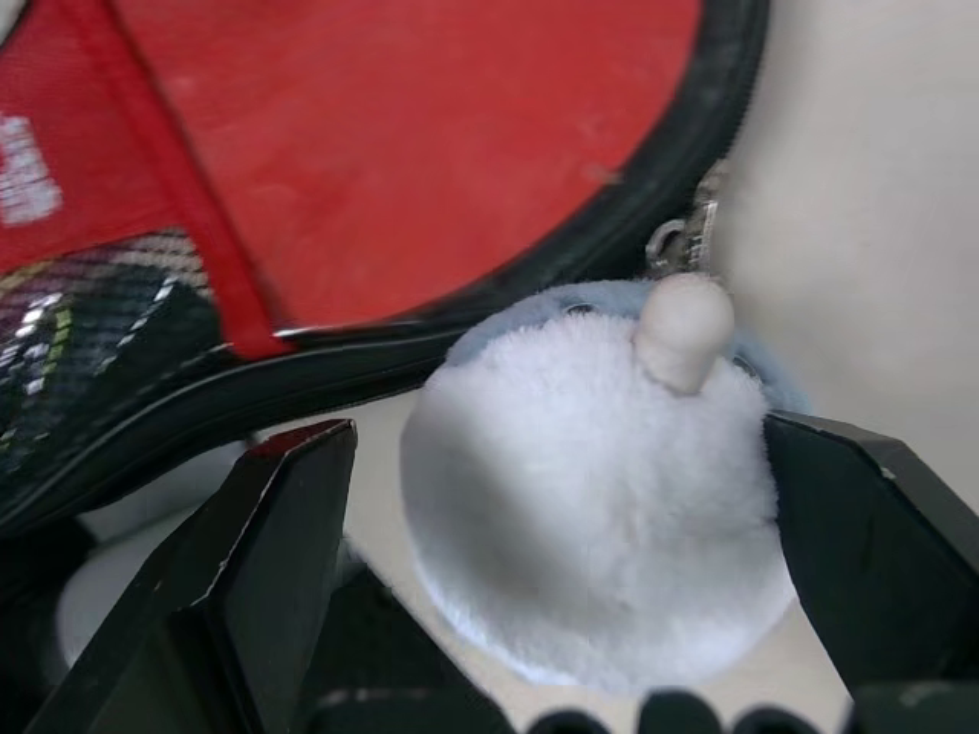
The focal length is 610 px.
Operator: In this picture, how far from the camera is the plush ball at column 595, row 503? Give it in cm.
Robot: 9.1
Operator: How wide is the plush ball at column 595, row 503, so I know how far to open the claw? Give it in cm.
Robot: 6.0
